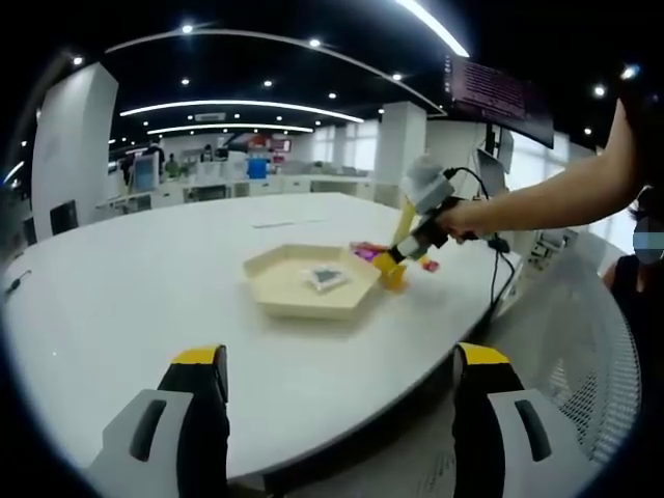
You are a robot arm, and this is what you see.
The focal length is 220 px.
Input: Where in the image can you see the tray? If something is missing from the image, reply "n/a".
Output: column 280, row 296
